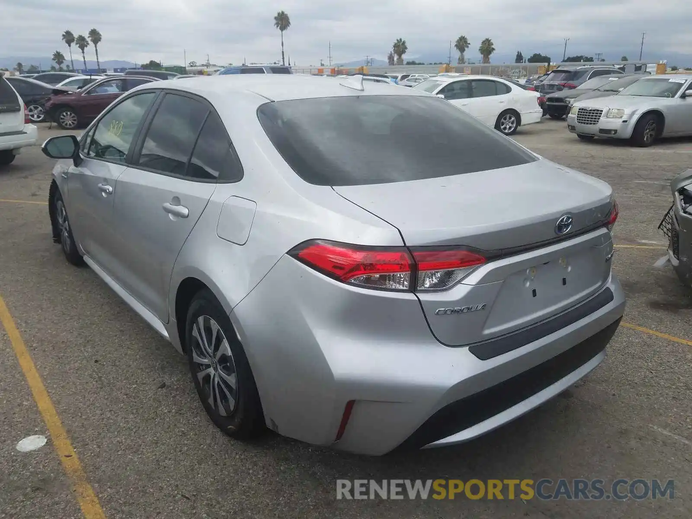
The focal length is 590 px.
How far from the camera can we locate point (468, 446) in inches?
111

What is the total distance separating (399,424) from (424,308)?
1.44 feet

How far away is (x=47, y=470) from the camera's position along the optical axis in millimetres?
2623

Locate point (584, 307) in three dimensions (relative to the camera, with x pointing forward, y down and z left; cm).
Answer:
(257, 21, -105)

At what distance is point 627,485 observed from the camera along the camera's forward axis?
253 cm

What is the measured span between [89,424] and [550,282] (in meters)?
2.32

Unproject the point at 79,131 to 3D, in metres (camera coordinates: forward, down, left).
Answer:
(16.67, -3.64, 7.59)

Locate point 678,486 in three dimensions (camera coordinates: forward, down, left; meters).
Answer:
(2.52, 0.98, -1.43)

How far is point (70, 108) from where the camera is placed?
16.7 meters

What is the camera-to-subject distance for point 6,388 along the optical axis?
3287 millimetres

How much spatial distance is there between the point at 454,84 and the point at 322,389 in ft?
45.4

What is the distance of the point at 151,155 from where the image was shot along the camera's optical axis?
3.33 m

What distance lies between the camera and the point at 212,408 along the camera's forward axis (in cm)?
286

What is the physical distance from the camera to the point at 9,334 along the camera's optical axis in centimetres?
395

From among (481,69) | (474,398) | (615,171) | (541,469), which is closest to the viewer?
(474,398)

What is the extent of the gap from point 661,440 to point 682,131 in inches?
498

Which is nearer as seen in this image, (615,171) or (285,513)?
(285,513)

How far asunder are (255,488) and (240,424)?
29 centimetres

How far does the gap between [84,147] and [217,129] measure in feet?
6.69

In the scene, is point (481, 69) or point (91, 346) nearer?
point (91, 346)

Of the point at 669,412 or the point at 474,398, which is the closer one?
the point at 474,398

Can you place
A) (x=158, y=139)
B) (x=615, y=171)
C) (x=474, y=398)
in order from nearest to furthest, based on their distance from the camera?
(x=474, y=398) → (x=158, y=139) → (x=615, y=171)

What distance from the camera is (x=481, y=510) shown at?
7.91 ft
